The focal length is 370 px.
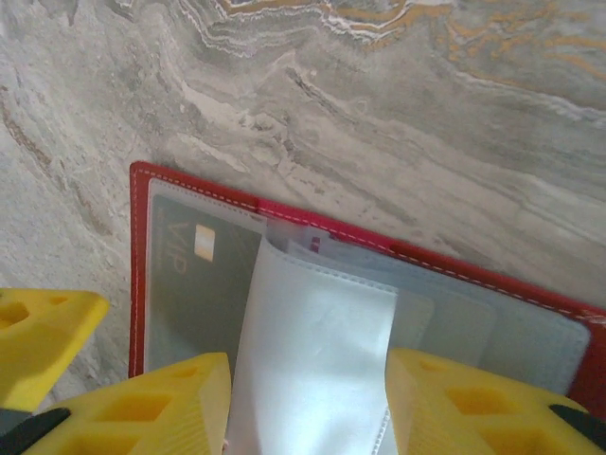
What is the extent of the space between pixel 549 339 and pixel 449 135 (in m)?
0.052

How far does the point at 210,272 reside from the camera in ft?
0.436

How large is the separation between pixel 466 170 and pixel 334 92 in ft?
0.130

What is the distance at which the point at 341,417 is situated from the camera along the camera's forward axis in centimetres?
10.4

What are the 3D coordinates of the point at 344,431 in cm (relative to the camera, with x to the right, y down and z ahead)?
(1.1, 5.8, 10.5)

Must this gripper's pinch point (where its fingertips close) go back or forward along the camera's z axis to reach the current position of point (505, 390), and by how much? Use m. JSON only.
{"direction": "back", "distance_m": 0.025}

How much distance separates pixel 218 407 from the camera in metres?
0.084

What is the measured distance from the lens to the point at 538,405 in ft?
0.206

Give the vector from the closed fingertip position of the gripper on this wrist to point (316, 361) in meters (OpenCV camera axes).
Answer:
(0.002, 0.001, 0.007)

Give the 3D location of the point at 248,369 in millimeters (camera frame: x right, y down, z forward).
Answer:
(-17, 42, 111)

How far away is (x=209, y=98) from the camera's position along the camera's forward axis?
0.122 meters

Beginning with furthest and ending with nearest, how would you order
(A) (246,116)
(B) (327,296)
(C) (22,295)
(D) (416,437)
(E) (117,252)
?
1. (E) (117,252)
2. (C) (22,295)
3. (A) (246,116)
4. (B) (327,296)
5. (D) (416,437)

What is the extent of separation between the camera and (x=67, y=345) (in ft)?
0.509

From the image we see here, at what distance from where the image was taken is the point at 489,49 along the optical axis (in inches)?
3.12

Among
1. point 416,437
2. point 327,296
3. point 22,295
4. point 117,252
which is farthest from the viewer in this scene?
point 117,252

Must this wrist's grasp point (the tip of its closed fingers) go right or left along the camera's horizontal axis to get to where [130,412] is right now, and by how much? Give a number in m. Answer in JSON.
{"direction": "left", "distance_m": 0.035}

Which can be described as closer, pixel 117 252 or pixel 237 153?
pixel 237 153

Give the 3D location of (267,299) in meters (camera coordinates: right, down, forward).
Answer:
(-0.010, 0.020, 0.102)

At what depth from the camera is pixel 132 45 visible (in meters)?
0.136

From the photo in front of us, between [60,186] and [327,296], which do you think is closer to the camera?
[327,296]

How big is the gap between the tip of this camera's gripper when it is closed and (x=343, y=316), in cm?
1.6

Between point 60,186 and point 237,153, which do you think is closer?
point 237,153

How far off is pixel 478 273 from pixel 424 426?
3.8cm

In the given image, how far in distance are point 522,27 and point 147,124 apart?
0.404 ft

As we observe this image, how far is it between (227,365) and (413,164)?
6.8cm

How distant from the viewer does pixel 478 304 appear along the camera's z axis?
0.290 feet

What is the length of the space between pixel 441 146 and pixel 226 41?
73mm
